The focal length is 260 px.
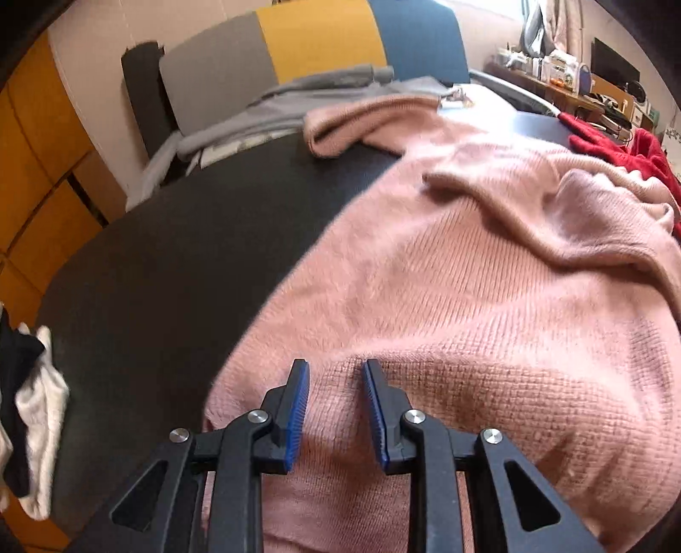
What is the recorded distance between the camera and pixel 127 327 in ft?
0.64

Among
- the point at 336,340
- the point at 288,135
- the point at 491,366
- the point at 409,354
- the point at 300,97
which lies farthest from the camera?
the point at 300,97

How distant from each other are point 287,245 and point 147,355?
15.5 cm

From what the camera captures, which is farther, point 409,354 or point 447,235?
point 447,235

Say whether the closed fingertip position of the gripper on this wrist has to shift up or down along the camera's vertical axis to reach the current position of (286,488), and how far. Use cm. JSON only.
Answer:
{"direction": "down", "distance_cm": 6.5}

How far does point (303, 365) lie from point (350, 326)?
40mm

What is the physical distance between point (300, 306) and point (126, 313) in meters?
0.20

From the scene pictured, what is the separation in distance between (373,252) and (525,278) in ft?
0.34

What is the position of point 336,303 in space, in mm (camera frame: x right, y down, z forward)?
(0, 5, 154)

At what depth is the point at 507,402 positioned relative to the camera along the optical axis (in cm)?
8.4

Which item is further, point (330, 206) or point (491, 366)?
point (330, 206)

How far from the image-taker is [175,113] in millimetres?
613

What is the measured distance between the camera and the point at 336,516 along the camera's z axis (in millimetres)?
95

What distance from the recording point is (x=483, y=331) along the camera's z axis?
111 millimetres

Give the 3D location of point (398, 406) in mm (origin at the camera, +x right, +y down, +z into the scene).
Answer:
(22, 39, 84)

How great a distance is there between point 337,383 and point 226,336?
92mm

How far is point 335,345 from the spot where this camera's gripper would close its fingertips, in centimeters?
1.1

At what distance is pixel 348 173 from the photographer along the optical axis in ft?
0.84

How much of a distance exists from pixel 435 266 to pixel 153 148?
1100 millimetres

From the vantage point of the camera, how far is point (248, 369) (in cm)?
13.5

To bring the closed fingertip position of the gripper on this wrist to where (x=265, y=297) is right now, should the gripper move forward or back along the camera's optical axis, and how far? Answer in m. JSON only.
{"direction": "forward", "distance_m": 0.052}

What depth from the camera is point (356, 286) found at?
0.16 m

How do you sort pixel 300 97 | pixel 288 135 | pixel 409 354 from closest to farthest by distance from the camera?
pixel 409 354, pixel 288 135, pixel 300 97

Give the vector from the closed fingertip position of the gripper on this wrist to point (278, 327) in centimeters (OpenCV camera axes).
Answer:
(-3.4, -1.6, 2.0)

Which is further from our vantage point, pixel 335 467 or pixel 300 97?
pixel 300 97

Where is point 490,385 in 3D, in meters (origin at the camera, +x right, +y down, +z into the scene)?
(0.064, 0.037, 0.090)

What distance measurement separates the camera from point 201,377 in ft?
0.51
